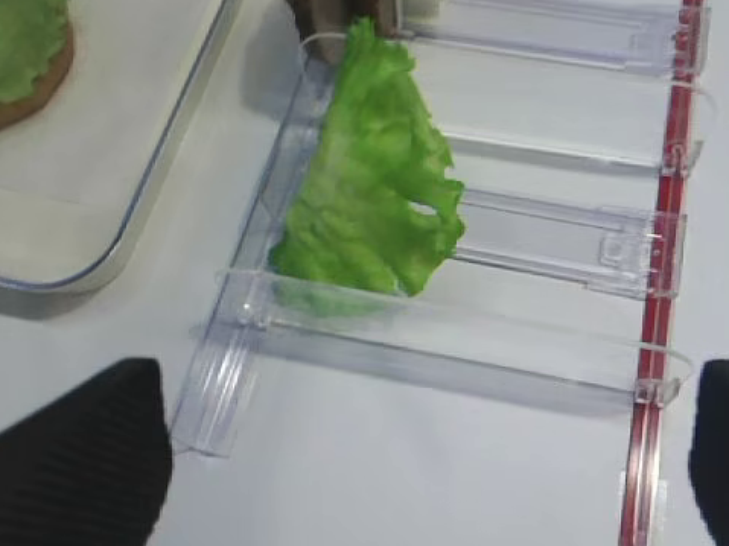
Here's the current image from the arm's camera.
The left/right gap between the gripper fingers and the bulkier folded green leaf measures 22 mm to the left.
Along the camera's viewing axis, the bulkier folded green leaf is 268 mm out.
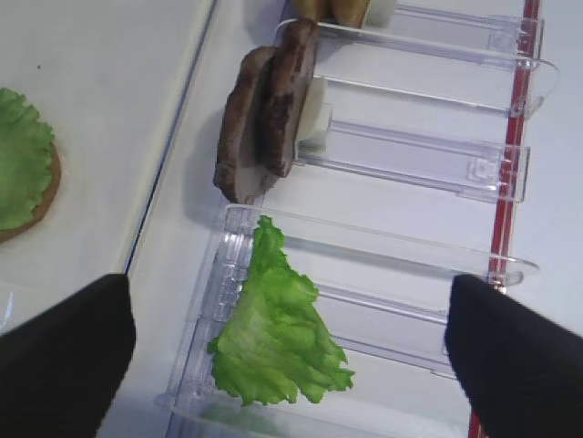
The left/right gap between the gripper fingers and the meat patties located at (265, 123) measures 14 mm to the left.
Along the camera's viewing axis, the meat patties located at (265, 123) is 227 mm out.
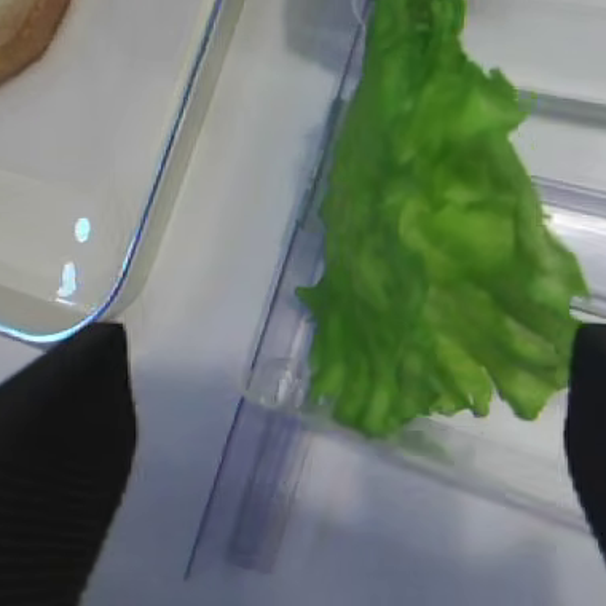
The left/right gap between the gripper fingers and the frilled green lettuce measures 17 mm to the right.
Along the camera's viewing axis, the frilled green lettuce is 166 mm out.
